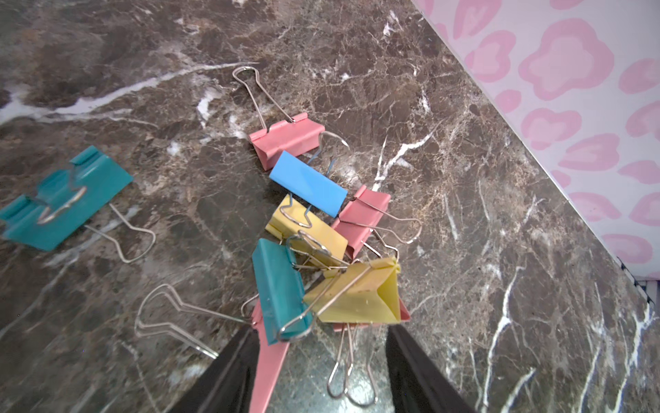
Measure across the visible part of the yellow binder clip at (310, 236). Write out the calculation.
True size: about 5.0 cm
Opposite edges: (275, 210), (341, 259)
Size in the image = sqrt((341 - 275)^2 + (259 - 210)^2) = 82 px
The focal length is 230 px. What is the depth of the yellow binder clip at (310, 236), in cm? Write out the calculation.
Depth = focal length * true size / size in the image = 230 * 5.0 / 82 = 14.0 cm
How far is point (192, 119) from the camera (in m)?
0.163
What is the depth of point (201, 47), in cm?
18.0
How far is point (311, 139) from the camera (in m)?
0.175
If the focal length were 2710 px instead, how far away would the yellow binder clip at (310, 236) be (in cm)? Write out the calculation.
Depth = focal length * true size / size in the image = 2710 * 5.0 / 82 = 165.2 cm
